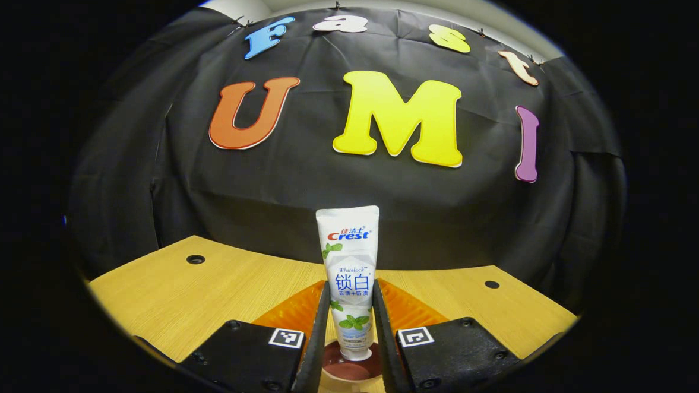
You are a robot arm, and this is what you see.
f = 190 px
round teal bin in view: No
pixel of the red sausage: No red sausage in this image
depth at the toothpaste: 11.3 centimetres
